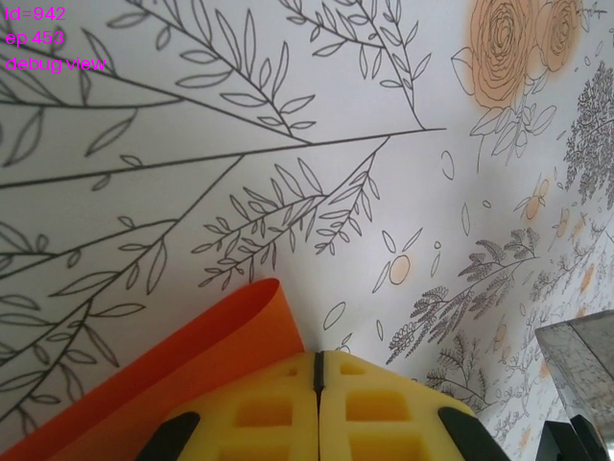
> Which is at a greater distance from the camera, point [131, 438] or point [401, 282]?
point [401, 282]
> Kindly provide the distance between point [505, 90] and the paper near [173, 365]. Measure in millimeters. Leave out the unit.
124
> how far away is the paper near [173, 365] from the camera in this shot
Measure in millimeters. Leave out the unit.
68
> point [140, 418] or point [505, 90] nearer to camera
point [140, 418]
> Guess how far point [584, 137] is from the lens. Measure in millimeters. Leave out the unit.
179
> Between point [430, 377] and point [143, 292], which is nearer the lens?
point [143, 292]
